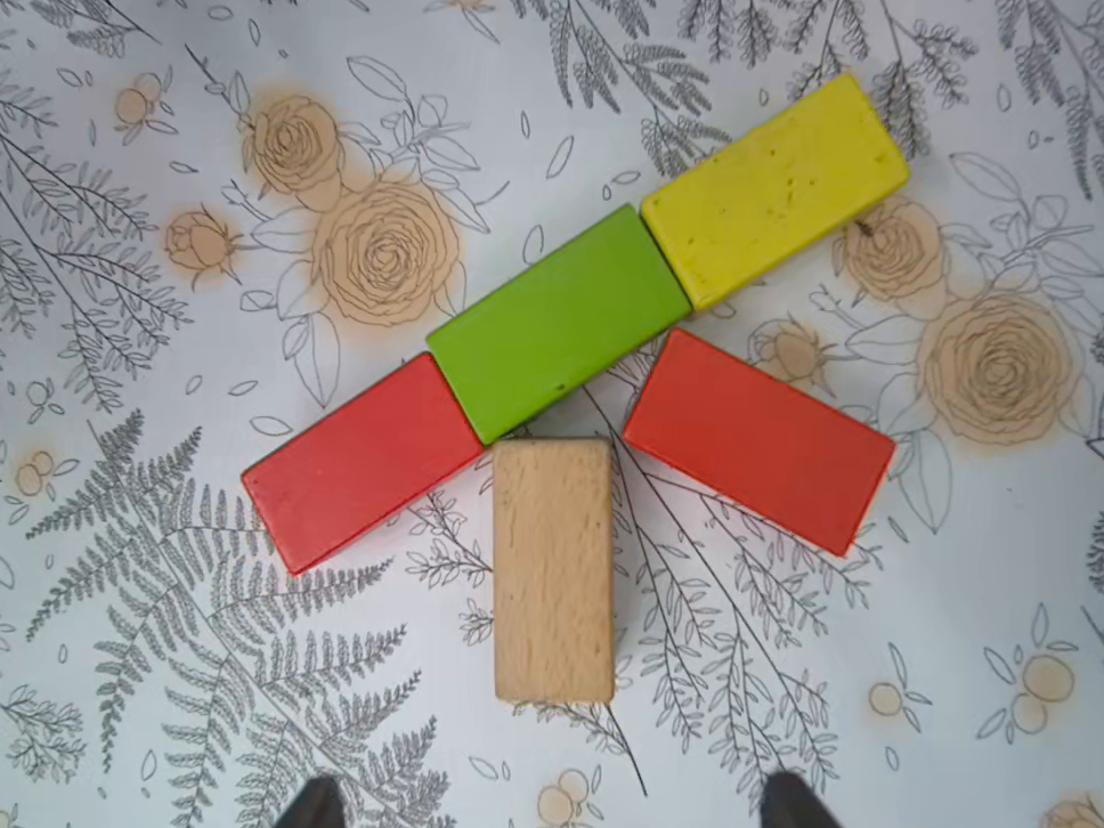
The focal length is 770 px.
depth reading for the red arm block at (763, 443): 18.4 cm
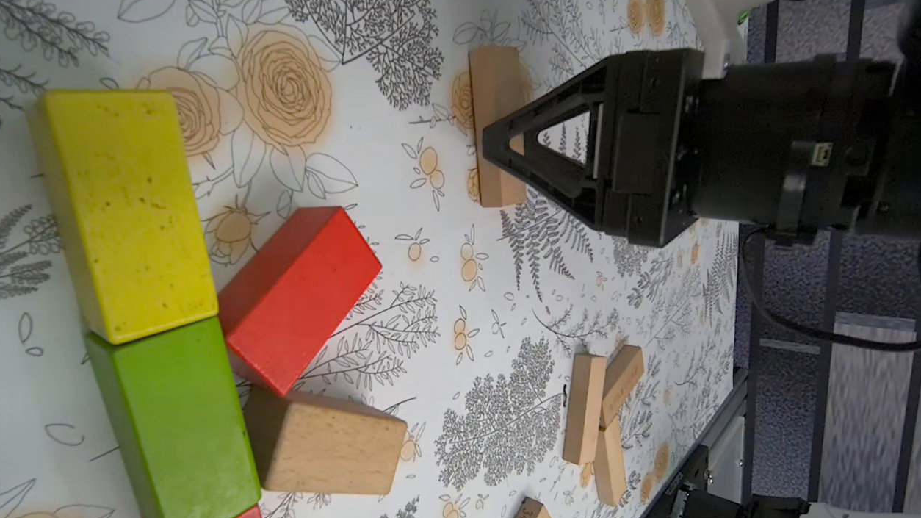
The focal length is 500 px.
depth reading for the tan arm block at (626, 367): 40.3 cm
